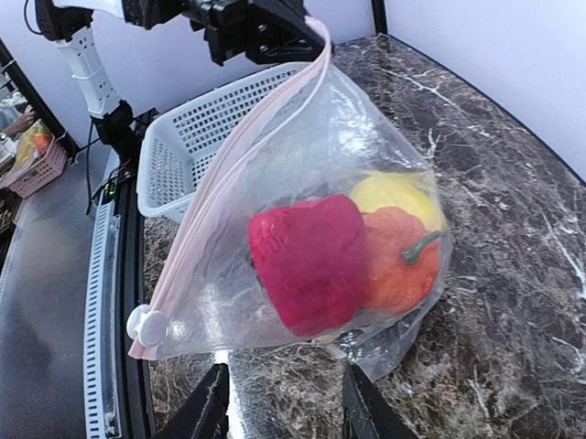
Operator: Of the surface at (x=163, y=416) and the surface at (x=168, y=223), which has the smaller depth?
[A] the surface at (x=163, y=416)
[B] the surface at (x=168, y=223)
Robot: [A] the surface at (x=163, y=416)
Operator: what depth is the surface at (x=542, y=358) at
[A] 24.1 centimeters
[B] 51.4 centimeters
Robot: [A] 24.1 centimeters
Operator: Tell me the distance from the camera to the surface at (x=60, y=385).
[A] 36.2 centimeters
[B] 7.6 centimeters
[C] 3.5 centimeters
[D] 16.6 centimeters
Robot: [A] 36.2 centimeters
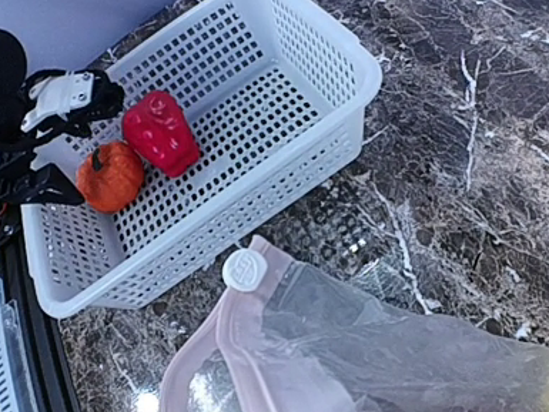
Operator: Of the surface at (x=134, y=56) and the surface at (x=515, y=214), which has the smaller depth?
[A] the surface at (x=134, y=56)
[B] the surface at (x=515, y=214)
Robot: [B] the surface at (x=515, y=214)
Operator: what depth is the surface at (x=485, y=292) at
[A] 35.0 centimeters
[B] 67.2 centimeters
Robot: [A] 35.0 centimeters
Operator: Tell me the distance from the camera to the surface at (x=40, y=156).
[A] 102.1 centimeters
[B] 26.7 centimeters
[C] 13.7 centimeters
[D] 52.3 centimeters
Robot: [D] 52.3 centimeters
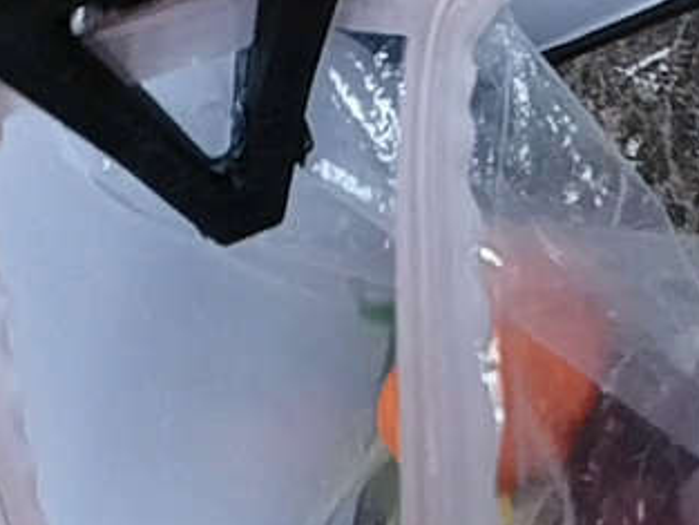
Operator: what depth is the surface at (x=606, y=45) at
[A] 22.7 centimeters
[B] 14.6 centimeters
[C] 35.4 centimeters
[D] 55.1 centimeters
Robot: [D] 55.1 centimeters
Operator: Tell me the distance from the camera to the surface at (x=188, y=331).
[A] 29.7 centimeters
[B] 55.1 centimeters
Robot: [B] 55.1 centimeters
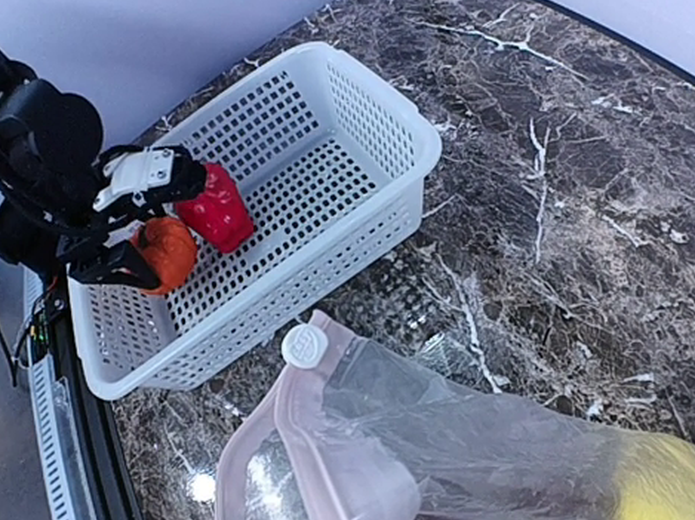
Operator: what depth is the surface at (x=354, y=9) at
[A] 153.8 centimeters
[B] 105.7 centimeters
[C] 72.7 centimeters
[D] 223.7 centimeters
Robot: [C] 72.7 centimeters
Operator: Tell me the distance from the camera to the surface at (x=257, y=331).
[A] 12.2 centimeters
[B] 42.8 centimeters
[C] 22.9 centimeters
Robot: [B] 42.8 centimeters
